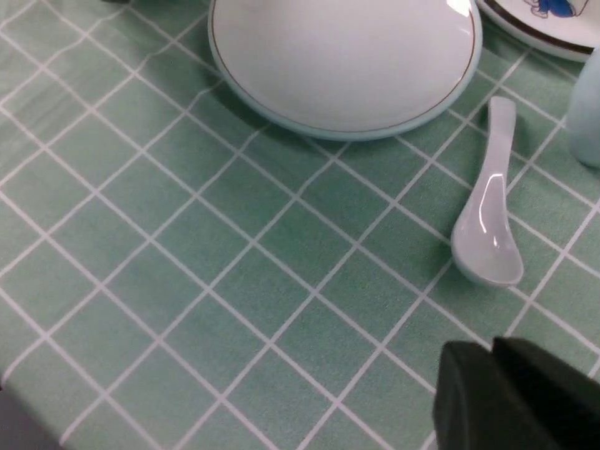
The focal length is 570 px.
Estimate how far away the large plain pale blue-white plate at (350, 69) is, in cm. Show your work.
Actual size ≈ 16.5 cm
Opposite edges: (220, 70), (475, 70)
Size in the image = 475 - 220 = 255 px
Distance = focal length × actual size / size in the image = 570 × 16.5 / 255 = 36.9 cm
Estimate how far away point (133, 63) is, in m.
0.391
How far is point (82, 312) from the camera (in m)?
0.322
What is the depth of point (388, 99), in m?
0.371
